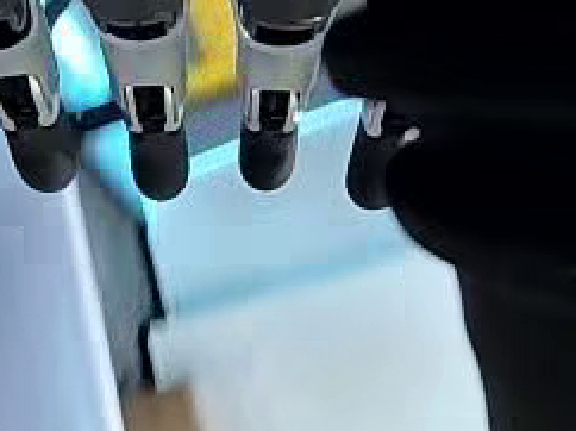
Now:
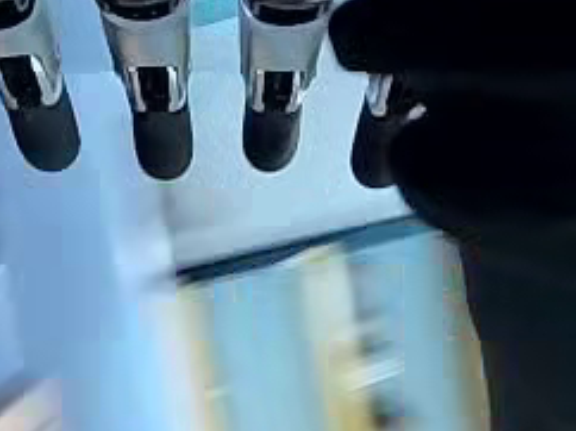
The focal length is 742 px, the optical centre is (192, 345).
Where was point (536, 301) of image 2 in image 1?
on the gripper
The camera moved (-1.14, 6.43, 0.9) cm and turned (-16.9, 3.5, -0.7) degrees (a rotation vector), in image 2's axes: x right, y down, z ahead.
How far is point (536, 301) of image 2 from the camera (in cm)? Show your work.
Same point in image 1: it moves with the camera, so can't triangulate
Depth ~ 6.2 cm
